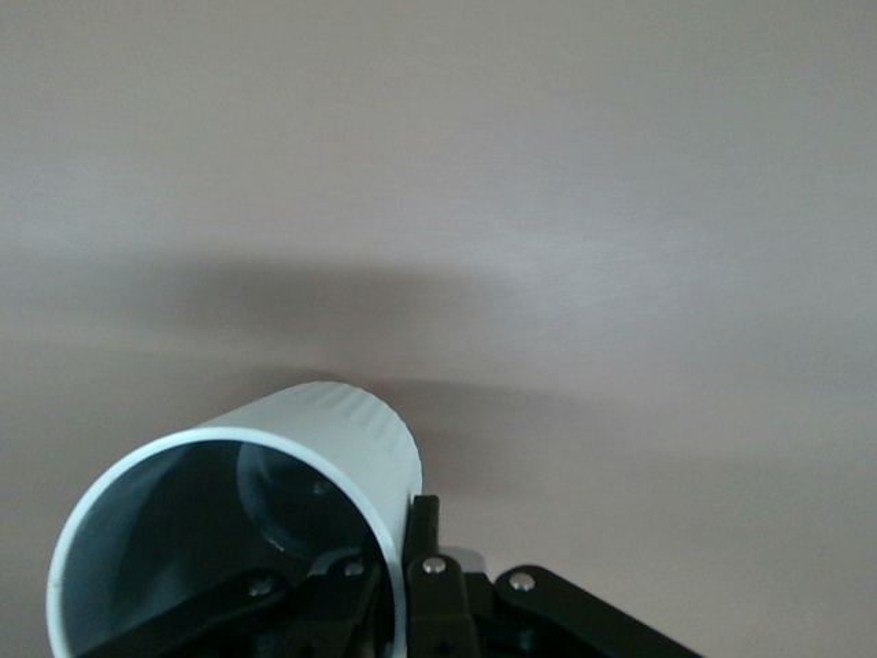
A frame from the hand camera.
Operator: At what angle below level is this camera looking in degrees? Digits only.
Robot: 84
